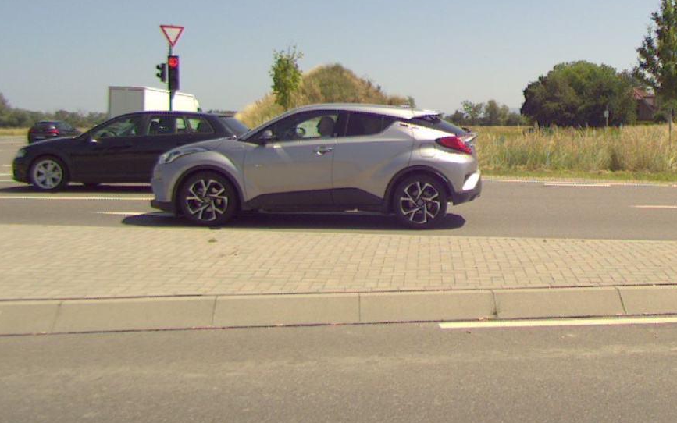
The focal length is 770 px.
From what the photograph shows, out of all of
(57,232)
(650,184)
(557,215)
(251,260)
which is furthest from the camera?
(650,184)

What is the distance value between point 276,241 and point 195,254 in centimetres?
77

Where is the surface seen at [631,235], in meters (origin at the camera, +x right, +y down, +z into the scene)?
(3.04, 0.26, 7.71)

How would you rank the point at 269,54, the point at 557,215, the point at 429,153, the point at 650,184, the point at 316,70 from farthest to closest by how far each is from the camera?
the point at 316,70, the point at 269,54, the point at 650,184, the point at 557,215, the point at 429,153

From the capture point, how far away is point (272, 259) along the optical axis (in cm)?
658

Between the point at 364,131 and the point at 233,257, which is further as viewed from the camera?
the point at 364,131

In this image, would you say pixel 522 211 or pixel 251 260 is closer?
pixel 251 260

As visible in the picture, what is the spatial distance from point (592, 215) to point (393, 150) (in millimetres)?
2960

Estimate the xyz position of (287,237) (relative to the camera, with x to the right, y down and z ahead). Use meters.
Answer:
(-0.46, 0.23, 7.71)

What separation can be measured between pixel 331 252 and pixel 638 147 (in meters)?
15.4

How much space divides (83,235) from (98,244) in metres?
0.54

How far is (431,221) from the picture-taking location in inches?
382

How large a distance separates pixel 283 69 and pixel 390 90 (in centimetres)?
1049

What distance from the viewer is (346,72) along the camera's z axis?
48.7m

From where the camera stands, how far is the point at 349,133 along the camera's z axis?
973cm

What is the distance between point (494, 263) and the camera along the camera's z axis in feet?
20.8

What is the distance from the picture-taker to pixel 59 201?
1195 centimetres

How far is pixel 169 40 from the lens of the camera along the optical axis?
27.2m

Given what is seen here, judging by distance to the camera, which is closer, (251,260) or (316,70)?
(251,260)

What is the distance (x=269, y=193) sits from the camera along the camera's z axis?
32.6 feet

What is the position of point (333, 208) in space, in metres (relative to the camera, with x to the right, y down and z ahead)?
(-0.04, -0.04, 10.93)

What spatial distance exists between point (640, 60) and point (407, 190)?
1658 centimetres

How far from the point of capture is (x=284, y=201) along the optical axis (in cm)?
1007
